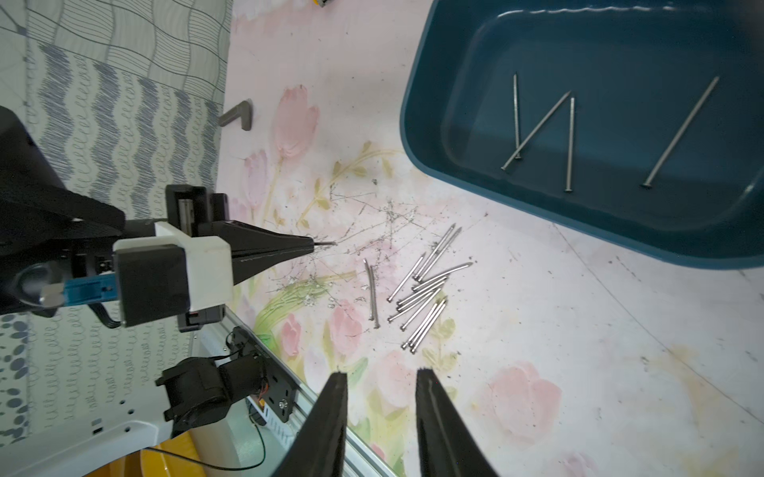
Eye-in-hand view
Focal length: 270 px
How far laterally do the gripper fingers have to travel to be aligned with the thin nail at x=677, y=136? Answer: right by 7.9 inches
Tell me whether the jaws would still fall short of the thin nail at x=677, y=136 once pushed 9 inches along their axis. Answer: no
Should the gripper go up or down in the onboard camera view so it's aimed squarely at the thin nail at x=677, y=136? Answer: up
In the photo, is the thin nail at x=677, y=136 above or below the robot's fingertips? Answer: above
